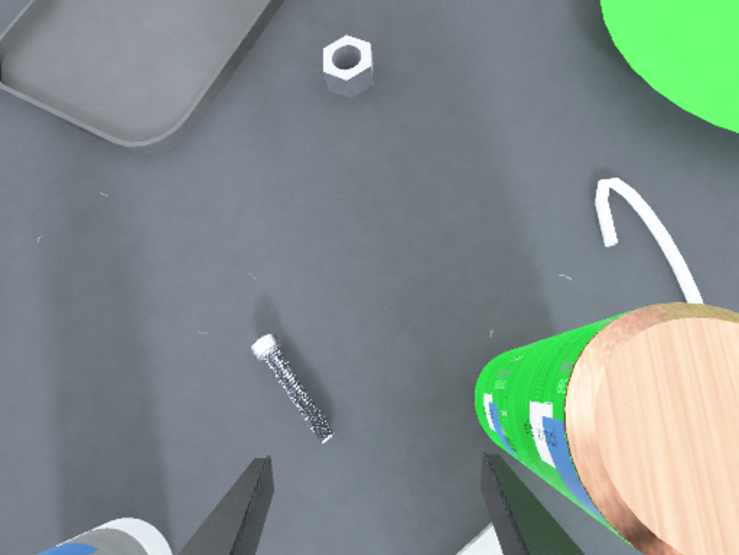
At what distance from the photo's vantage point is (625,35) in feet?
0.751

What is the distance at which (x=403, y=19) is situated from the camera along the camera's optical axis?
27.7cm

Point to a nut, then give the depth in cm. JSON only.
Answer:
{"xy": [345, 58], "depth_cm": 26.5}

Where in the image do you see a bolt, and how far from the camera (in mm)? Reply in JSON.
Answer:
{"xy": [292, 383], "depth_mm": 205}

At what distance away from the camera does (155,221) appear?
0.255 m

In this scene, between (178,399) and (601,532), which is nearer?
(601,532)

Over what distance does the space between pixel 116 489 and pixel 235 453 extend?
2.80 inches

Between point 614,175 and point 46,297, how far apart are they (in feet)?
1.206

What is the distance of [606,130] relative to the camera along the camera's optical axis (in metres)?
0.235

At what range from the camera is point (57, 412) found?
228mm

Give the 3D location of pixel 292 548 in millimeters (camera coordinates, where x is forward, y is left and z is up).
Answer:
(194, 40, -139)

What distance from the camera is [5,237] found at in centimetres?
26.6

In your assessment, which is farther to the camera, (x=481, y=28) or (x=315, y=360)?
(x=481, y=28)

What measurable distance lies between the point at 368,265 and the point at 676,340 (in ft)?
0.547

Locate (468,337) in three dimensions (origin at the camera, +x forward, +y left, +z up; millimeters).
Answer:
(212, -55, -34)

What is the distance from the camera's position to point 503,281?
8.58 inches

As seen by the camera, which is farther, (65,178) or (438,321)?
(65,178)

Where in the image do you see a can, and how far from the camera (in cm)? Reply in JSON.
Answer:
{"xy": [631, 422], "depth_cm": 7.4}

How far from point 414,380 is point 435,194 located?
0.114 metres

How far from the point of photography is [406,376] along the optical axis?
0.689ft
